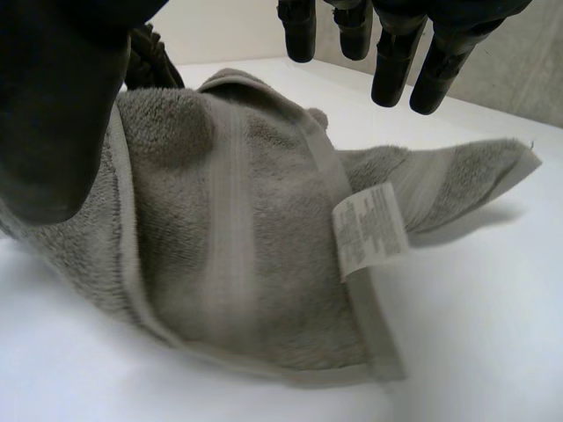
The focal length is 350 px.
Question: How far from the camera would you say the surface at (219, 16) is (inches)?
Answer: 30.5 in

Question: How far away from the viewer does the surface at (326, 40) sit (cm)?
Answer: 87.3 cm

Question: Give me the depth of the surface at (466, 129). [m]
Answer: 0.523 m

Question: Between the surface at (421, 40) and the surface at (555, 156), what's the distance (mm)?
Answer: 365 mm

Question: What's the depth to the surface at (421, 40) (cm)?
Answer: 69.1 cm

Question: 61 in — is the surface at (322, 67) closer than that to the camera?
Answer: yep

